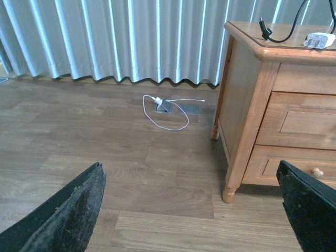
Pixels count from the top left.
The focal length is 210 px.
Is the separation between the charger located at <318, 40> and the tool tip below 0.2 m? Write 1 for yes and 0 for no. 0
